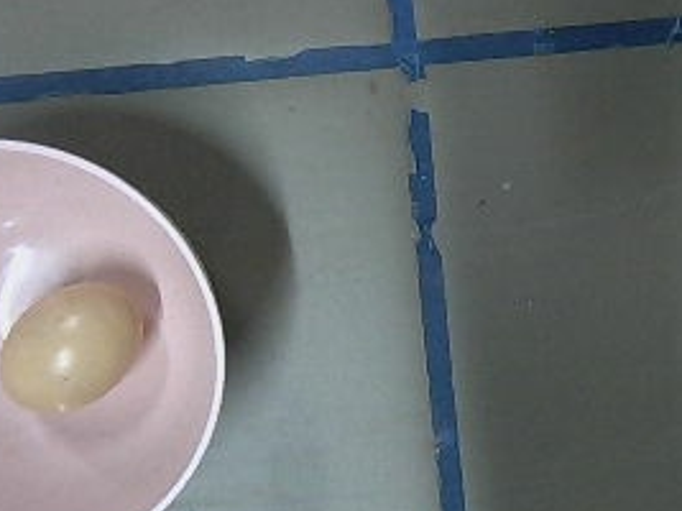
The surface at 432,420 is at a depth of 48 cm.
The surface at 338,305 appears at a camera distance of 47 cm.
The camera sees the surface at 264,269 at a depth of 47 cm.
